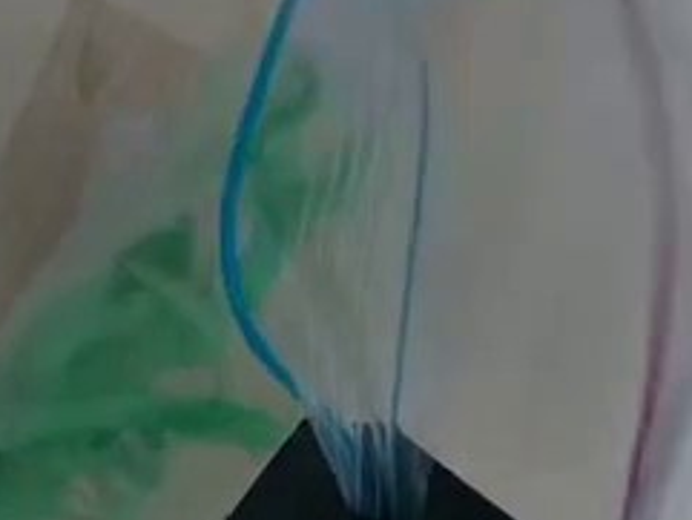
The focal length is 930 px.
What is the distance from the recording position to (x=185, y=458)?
9.46 inches

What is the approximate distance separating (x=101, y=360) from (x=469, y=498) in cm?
16.8

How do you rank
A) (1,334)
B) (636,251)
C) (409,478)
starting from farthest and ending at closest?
(636,251) → (1,334) → (409,478)

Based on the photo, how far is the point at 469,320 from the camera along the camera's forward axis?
29.2 cm

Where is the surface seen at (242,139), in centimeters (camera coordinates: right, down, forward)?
(-2.9, -3.3, 26.0)

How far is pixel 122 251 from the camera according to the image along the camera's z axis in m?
0.24

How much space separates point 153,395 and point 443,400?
0.300ft

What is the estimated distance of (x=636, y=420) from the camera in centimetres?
32.0

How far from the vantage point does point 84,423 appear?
230 millimetres

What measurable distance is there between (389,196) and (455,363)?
0.179 ft

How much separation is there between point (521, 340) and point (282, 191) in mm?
94

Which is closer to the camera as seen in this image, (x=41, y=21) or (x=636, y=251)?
(x=41, y=21)

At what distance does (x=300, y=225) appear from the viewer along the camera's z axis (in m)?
0.26

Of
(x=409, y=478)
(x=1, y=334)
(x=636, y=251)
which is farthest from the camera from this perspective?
(x=636, y=251)

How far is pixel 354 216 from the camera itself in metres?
0.27

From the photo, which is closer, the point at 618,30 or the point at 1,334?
the point at 1,334

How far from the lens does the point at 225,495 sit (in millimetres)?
244

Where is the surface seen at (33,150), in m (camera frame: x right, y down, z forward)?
(-0.080, -0.028, 0.232)

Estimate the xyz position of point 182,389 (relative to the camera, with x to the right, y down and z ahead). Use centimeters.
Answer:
(-4.3, 3.4, 24.2)

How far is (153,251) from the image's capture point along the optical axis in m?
0.24

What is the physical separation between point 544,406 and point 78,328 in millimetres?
151
